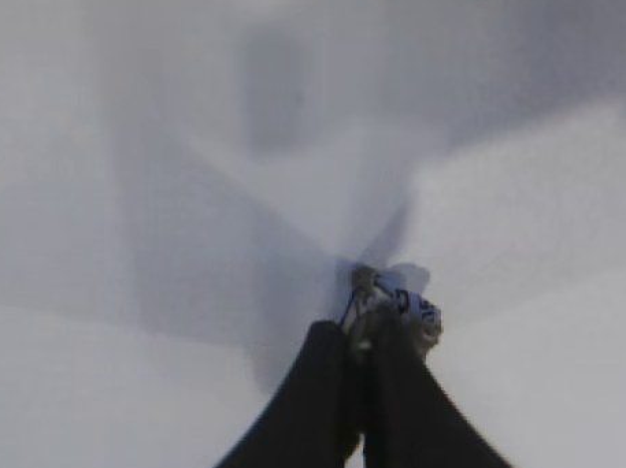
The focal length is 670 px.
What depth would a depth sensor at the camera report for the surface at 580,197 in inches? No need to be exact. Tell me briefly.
About 5 inches from the camera.
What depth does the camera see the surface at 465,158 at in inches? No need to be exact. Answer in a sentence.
The camera is 4 inches from the surface at 465,158.
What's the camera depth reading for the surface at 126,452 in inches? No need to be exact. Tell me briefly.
Depth: 6 inches.
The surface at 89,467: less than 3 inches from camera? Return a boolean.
false
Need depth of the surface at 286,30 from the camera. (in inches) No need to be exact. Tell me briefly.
Looks like 4 inches.
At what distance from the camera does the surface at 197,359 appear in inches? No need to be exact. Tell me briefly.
5 inches, roughly.
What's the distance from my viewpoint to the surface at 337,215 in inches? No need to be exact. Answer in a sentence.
That's 5 inches.
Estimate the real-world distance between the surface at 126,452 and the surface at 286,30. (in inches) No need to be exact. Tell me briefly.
About 4 inches.
